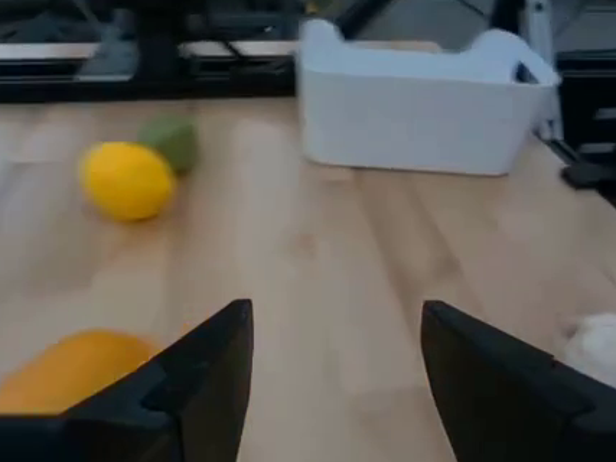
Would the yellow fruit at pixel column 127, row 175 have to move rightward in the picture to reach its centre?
yes

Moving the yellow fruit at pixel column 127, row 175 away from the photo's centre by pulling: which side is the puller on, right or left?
left

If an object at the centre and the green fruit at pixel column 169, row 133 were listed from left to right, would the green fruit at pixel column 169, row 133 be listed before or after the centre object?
before

